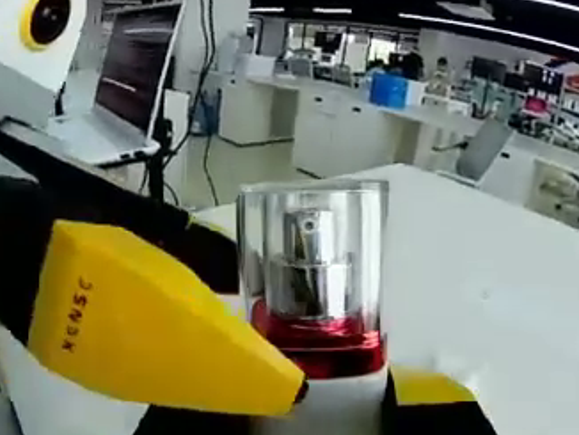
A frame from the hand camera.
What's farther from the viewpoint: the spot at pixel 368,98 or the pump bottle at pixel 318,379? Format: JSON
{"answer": "spot at pixel 368,98"}
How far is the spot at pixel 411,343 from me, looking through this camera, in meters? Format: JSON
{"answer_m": 0.416}
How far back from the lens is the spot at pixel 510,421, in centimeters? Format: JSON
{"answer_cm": 29.8}
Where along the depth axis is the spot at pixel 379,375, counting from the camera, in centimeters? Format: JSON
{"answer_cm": 8.8}
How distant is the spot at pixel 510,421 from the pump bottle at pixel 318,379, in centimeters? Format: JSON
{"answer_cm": 35.2}
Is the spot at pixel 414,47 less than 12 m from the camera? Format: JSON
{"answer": true}
